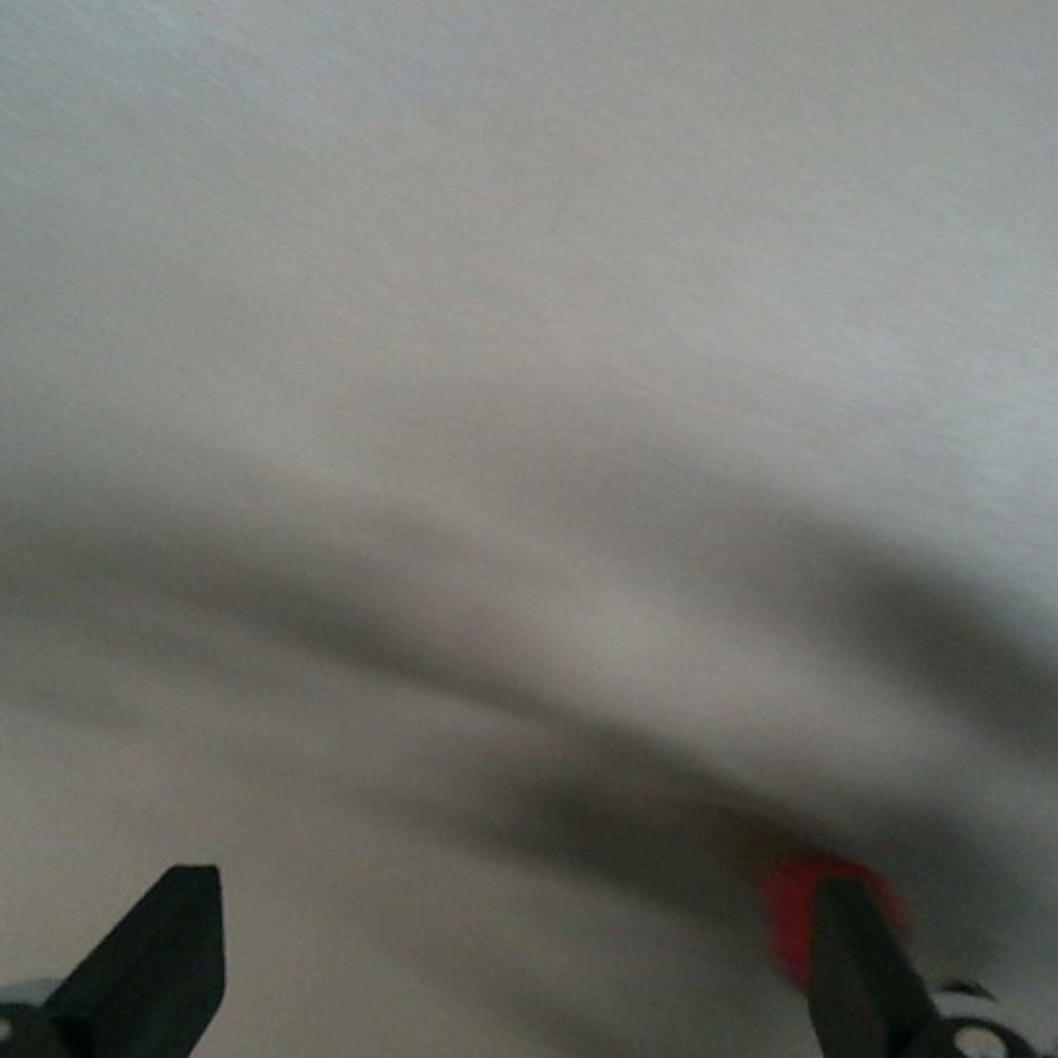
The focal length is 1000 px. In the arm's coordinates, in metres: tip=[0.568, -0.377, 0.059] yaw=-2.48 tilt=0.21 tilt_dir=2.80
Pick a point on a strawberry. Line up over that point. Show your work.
Strawberry: at (788, 914)
Going straight down, the gripper lands at: (501, 758)
Error right in the picture ≈ 0.067 m
Error up in the picture ≈ -0.044 m
Picture right, in the arm's axes = (cos(yaw), sin(yaw)) = (cos(-2.48), sin(-2.48)) = (-0.789, -0.614)
Picture up, in the arm's axes = (-sin(yaw), cos(yaw)) = (0.614, -0.789)
Move = error right * picture right + error up * picture up = 0.067 * (-0.789, -0.614) + (-0.044) * (0.614, -0.789) = (-0.080, -0.006) m
Target = tip + move = (0.568, -0.377) + (-0.080, -0.006) = (0.488, -0.383) m
Distance to move = sqrt((-0.080)^2 + (-0.006)^2) = 0.080 m
Already lined up (within 0.02 m)? 0.080 >= 0.02, so no
